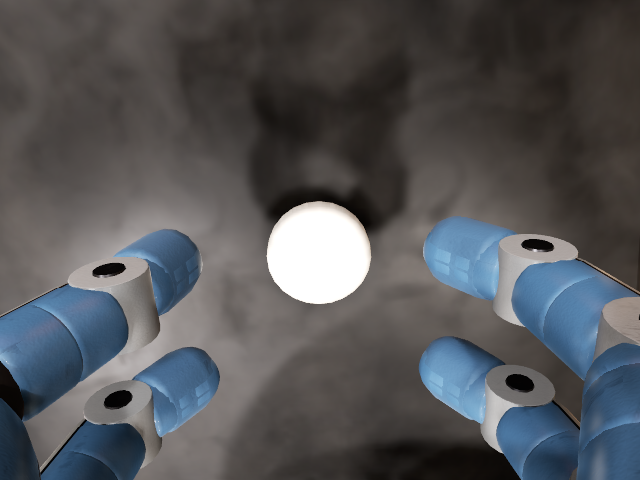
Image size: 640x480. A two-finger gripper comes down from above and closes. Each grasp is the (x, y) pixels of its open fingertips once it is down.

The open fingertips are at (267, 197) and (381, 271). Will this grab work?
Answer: Yes

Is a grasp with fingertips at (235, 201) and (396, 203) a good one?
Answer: No

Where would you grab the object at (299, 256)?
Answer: [[241, 250], [396, 243]]

